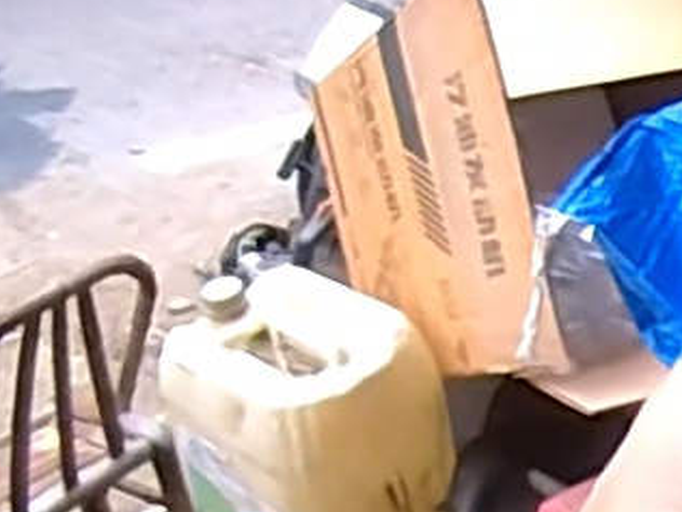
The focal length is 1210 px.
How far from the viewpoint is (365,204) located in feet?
4.796

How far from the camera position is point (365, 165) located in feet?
4.704

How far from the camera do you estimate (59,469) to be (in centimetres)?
168.8

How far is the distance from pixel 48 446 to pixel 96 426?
8.6 centimetres

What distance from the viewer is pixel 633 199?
0.367 m

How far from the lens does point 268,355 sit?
53.68 inches

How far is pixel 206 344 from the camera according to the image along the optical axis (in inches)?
53.39

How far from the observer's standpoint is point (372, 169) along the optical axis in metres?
1.421

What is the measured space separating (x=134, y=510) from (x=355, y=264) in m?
0.721

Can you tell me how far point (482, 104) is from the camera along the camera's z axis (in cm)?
113.6

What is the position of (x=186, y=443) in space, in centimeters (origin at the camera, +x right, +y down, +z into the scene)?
(-17.3, 20.7, 136.9)

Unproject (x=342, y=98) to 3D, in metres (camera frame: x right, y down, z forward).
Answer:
(0.001, -0.191, 1.457)

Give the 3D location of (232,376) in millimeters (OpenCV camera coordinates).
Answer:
(-117, 126, 1298)

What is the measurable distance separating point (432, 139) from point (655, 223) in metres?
0.884

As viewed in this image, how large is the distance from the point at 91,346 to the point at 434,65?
0.652 metres

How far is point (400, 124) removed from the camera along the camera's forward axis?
4.295ft

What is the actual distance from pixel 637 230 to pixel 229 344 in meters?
1.037
